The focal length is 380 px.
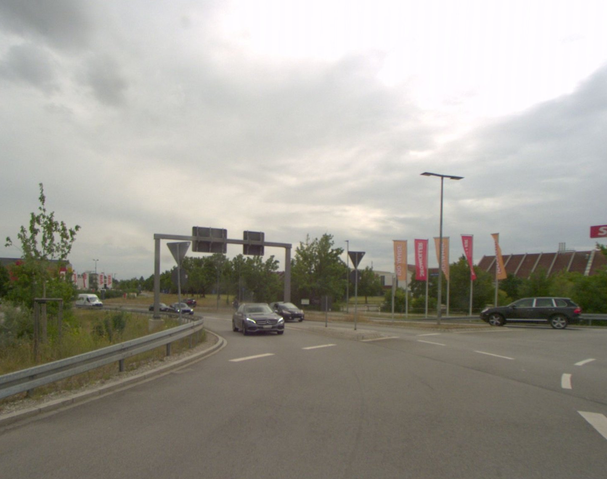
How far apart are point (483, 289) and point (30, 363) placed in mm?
64375

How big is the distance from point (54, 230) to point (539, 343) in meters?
16.7

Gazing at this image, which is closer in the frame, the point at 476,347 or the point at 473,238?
the point at 476,347

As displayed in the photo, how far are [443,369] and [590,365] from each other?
3959mm

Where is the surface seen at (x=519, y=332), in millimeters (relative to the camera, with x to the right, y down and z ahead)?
(10104, 4496, 18876)

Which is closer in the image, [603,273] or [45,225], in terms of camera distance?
[45,225]

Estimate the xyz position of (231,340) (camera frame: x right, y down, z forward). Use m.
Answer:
(-2.97, 4.06, 14.78)

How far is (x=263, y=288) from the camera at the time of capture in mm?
61847

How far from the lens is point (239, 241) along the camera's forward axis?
32.6 m

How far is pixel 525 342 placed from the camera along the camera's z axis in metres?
14.6

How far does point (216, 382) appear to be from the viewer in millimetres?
6901

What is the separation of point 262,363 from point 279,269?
58625mm

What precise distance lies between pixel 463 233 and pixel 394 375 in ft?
101

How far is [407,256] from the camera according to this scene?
132ft

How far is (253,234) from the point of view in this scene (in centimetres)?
3404

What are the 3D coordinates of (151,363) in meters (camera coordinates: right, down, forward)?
(-3.70, 2.94, 8.54)

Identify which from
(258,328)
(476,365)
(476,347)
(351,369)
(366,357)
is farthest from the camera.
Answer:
(258,328)

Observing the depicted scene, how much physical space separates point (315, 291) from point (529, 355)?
135 ft

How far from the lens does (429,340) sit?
1445 centimetres

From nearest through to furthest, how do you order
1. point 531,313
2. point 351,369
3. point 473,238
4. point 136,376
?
point 136,376 < point 351,369 < point 531,313 < point 473,238

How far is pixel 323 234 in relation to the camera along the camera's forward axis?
52794 millimetres

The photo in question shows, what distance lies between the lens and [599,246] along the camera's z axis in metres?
32.5

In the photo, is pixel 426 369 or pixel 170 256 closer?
pixel 426 369
